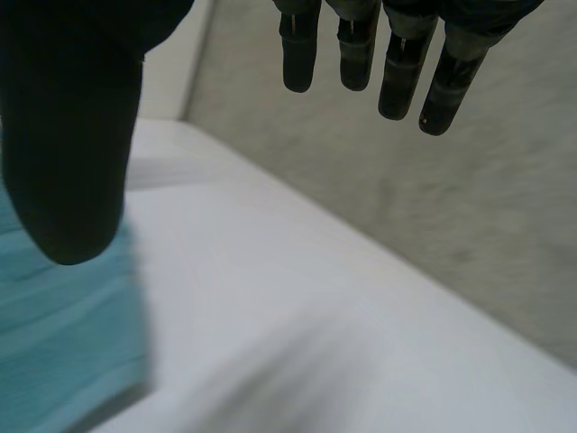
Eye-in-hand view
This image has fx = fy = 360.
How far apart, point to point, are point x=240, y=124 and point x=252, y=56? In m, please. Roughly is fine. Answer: 0.16 m
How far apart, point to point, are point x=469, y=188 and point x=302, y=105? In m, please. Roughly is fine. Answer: 0.37 m
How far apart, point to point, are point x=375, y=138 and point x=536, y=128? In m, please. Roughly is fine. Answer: 0.26 m
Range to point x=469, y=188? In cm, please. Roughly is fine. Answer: 61 cm
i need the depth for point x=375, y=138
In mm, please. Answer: 687 mm
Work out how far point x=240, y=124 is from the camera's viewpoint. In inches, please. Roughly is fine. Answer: 33 in
